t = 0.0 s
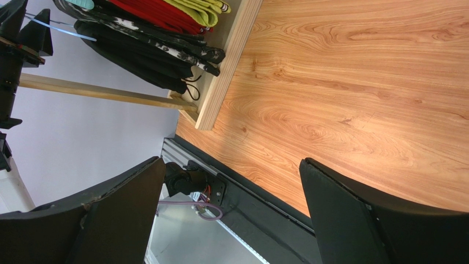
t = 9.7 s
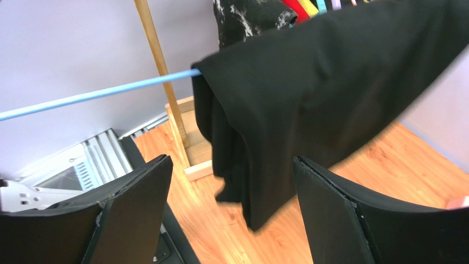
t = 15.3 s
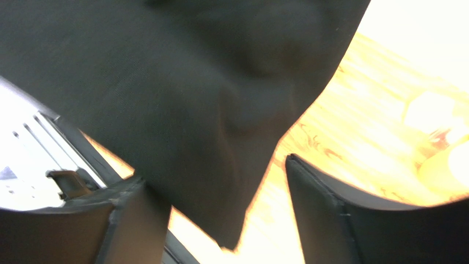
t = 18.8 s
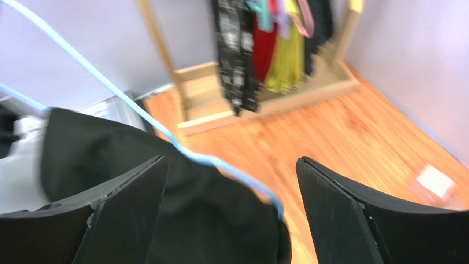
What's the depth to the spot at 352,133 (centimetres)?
~71.0 cm

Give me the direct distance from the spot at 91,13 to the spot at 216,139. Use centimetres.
~48.8 cm

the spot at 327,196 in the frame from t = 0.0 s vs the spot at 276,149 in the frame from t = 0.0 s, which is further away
The spot at 276,149 in the frame from t = 0.0 s

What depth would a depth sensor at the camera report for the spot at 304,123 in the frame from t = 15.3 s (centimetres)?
~57.2 cm

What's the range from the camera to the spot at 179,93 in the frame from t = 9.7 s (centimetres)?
~76.4 cm

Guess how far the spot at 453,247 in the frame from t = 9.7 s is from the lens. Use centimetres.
~4.3 cm

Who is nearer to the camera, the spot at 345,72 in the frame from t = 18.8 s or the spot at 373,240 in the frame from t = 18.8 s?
The spot at 373,240 in the frame from t = 18.8 s

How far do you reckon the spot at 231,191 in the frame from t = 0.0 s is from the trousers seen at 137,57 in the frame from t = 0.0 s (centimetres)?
~41.2 cm

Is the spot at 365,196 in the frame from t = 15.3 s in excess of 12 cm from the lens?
Nope

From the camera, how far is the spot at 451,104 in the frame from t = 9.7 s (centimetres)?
~60.2 cm

